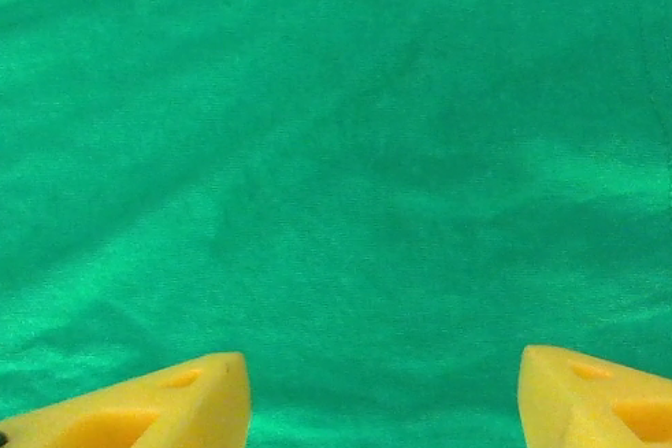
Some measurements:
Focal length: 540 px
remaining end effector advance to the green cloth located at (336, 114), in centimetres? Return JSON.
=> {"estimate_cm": 8.5}
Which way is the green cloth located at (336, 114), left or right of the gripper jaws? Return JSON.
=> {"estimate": "left"}
